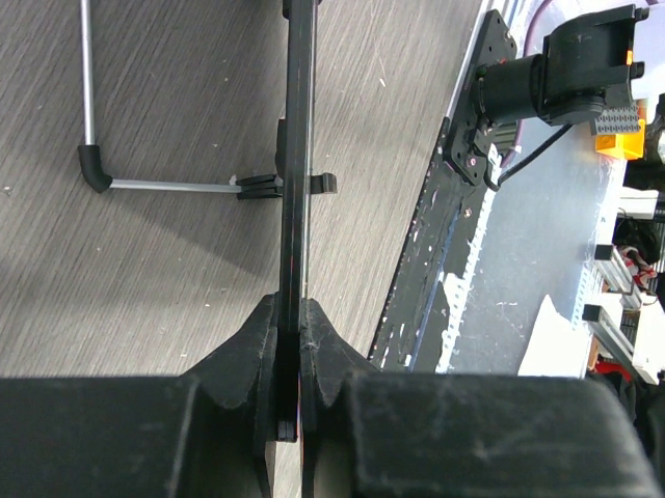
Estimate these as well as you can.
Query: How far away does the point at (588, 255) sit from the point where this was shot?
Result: 81.6 cm
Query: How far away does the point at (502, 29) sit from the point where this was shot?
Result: 54.0 cm
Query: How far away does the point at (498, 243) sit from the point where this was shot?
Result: 57.4 cm
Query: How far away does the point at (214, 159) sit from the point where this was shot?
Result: 28.7 cm
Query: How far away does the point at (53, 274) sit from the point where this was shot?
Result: 22.2 cm
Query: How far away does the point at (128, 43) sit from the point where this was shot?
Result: 24.4 cm
